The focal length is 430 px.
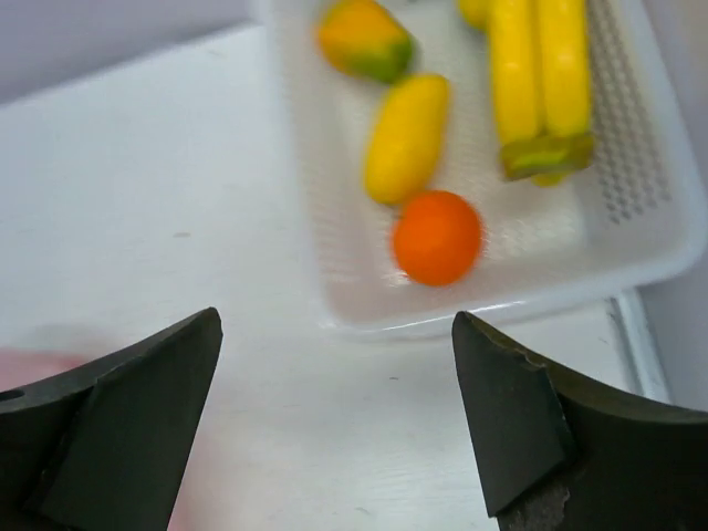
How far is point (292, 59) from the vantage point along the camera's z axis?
1.208 ft

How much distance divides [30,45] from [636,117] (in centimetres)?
59.1

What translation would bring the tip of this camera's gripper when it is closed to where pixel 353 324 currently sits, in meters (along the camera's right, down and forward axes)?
(0.006, 0.021, 0.161)

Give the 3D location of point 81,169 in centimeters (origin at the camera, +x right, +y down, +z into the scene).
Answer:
(-32.3, -12.1, 50.7)

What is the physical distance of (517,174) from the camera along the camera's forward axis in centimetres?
33.1

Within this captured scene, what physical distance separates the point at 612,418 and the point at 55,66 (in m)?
0.641

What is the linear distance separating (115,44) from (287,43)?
0.254m

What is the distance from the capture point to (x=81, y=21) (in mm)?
447

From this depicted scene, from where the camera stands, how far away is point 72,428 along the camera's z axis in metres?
0.071

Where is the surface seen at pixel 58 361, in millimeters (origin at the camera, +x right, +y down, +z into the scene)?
(-321, 96, 464)

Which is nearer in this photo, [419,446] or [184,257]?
[419,446]

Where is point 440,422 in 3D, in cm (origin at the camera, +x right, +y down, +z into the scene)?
(7.7, 13.3, 38.4)

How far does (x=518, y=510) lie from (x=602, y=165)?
0.329 metres

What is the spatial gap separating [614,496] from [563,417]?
0.014 m

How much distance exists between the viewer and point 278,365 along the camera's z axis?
0.424 m

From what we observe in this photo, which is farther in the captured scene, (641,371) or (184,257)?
(184,257)

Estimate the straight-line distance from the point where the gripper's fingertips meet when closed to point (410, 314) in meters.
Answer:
0.160

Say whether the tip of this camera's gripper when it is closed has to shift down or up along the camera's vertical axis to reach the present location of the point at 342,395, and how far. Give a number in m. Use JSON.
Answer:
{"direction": "down", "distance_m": 0.099}

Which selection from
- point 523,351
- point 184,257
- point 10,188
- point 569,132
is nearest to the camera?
point 523,351

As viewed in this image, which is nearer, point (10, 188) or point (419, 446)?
point (419, 446)

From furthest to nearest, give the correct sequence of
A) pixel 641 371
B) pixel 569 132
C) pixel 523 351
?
pixel 641 371 → pixel 569 132 → pixel 523 351

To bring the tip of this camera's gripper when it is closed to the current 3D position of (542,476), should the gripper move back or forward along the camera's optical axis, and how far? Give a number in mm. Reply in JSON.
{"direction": "back", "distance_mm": 67}

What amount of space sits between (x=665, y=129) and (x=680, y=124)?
1.0cm

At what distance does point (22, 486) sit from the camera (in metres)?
0.062

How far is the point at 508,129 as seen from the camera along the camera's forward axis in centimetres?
32.7

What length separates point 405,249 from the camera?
342mm

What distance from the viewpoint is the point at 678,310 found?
0.330 m
